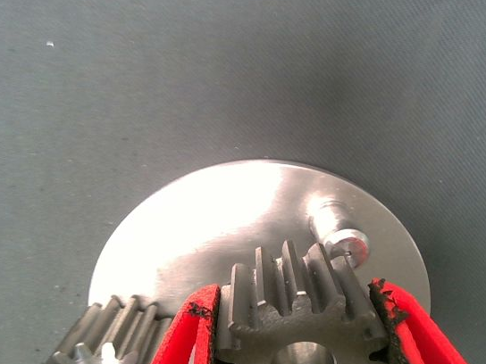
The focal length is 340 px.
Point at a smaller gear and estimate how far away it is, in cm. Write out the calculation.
Position in the image: (293, 348)
Edge pixels: (218, 330), (384, 330)
Size in the image = 384 - 218 = 166 px
Real size ~ 3.8 cm
Depth = focal length * real size / size in the image = 340 * 3.8 / 166 = 7.8 cm
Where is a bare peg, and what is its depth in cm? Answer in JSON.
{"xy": [339, 231], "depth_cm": 11.2}
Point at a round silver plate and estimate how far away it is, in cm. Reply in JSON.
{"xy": [226, 224], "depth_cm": 12.7}
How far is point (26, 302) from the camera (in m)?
0.141
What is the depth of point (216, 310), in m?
0.083
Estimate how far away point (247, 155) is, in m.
0.126
